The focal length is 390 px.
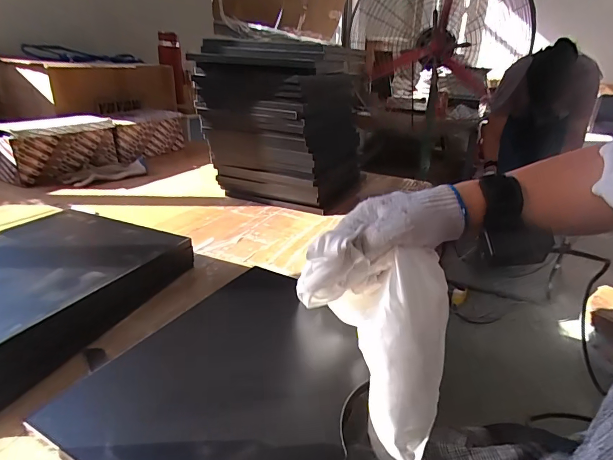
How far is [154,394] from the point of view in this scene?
334mm

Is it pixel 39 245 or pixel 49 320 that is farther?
pixel 39 245

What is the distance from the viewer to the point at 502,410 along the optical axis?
1312 mm

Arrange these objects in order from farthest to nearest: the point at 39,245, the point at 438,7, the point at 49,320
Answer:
1. the point at 438,7
2. the point at 39,245
3. the point at 49,320

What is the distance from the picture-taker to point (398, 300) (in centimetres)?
33.7

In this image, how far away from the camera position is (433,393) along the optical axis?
0.340 metres

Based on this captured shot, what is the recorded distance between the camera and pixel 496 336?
5.461 ft

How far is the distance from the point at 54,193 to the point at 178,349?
64.3 centimetres

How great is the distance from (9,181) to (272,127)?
0.616 metres

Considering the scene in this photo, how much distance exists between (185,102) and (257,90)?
1.013 metres

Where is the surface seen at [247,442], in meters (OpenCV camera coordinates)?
(-0.044, 0.161, 0.295)

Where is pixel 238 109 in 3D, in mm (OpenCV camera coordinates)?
(-129, -232, 750)

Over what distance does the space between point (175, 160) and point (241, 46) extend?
2.037 feet

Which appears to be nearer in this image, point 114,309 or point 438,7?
point 114,309

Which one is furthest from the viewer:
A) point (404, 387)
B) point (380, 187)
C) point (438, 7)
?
point (438, 7)

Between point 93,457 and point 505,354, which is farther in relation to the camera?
point 505,354

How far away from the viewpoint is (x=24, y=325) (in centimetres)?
36.0

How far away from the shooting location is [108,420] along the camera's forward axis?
1.014 feet

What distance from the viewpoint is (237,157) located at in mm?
806

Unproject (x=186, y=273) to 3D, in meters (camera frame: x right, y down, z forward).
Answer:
(-0.167, 0.062, 0.551)

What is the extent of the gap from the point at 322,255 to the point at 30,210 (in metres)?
0.675

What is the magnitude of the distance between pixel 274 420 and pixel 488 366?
55.53 inches

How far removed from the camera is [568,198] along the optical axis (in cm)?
35.7
